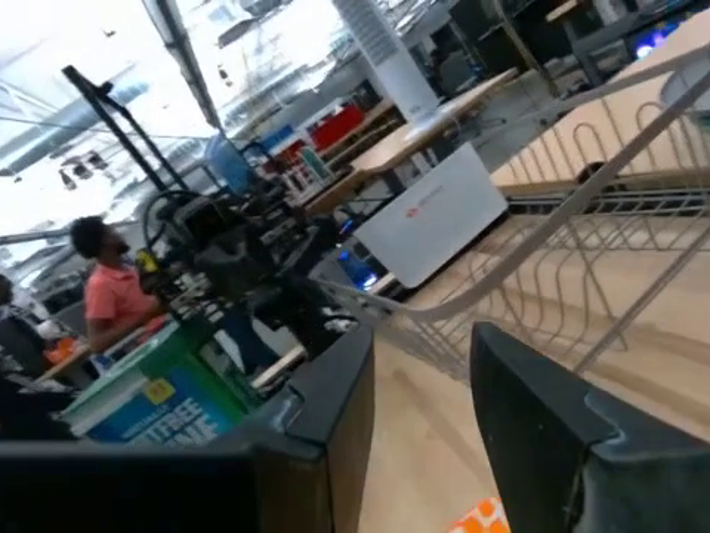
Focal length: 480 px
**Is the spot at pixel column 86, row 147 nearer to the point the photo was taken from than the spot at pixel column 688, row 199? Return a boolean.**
False

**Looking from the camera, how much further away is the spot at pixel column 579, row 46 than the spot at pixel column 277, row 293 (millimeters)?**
2652

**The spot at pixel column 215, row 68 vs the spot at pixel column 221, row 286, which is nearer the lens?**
spot at pixel column 221, row 286

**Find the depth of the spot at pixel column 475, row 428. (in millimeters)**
393

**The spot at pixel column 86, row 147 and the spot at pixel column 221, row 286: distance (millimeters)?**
4848

